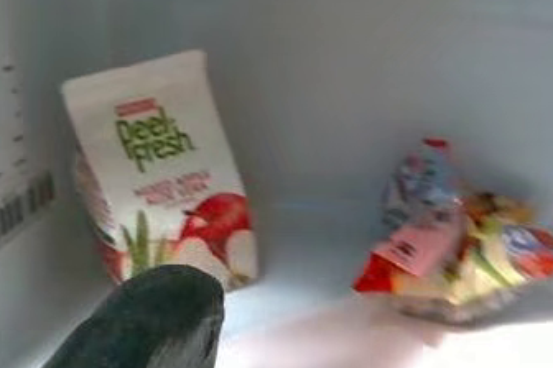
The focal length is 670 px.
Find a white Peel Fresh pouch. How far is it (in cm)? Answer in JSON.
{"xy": [158, 170], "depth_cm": 30.9}
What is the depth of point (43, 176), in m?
0.307
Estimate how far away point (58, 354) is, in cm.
7.1
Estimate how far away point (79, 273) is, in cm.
32.8
